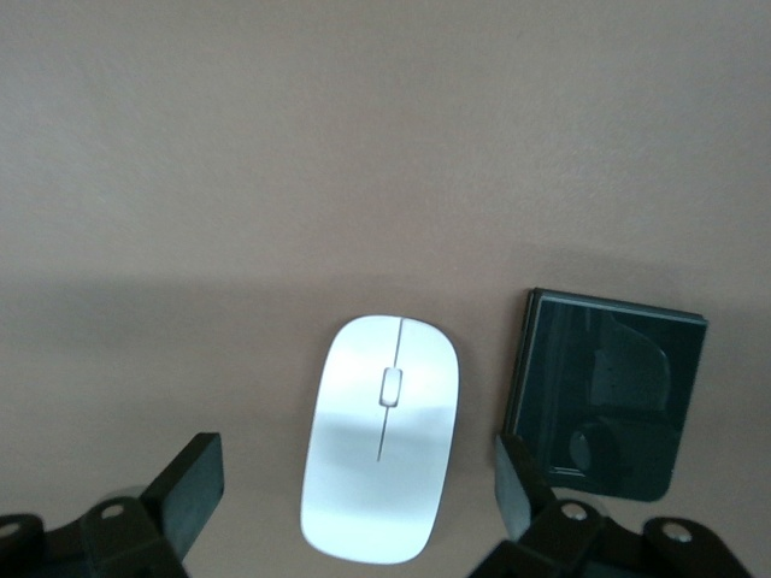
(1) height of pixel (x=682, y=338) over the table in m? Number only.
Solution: 0.016
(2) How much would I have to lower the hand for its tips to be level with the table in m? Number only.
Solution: 0.042
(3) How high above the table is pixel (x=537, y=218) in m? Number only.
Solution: 0.000
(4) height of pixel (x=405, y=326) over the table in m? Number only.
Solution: 0.015
